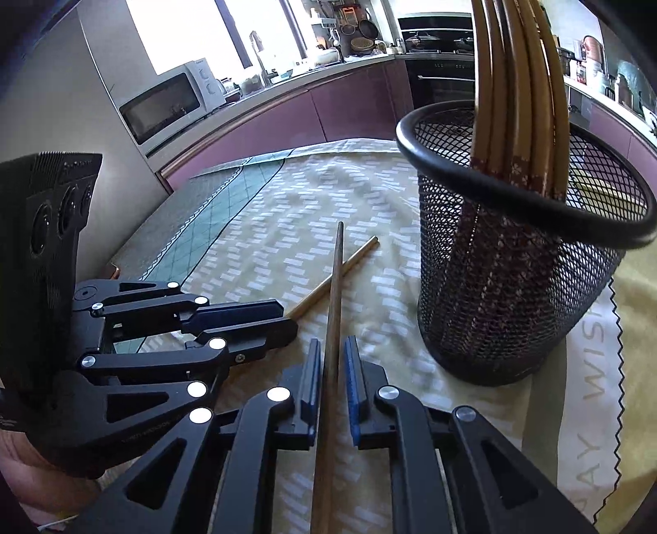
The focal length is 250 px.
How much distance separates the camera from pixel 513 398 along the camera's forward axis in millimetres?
85

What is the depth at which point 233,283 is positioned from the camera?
0.19m

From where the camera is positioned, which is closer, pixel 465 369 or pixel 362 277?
pixel 465 369

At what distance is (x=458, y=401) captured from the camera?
0.308 feet

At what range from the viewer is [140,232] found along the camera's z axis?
1.119ft

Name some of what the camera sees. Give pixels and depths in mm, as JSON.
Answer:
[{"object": "microwave", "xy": [168, 102], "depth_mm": 547}, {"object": "darker chopstick", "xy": [334, 296], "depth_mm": 136}]

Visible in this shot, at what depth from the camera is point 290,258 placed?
0.605ft

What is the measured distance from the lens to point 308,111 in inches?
34.31

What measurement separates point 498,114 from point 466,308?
78mm

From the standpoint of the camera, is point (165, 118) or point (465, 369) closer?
point (465, 369)

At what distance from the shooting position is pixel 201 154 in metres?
0.56

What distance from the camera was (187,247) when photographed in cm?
24.7

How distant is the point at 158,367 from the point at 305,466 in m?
0.08

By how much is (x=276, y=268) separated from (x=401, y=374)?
0.379 feet

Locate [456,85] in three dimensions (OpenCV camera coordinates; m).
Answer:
(1.040, -1.639, 1.389)

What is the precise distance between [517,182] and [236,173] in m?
0.37

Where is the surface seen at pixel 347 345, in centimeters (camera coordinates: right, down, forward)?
(0.8, 2.7, 11.1)

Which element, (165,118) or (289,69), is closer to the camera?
(165,118)
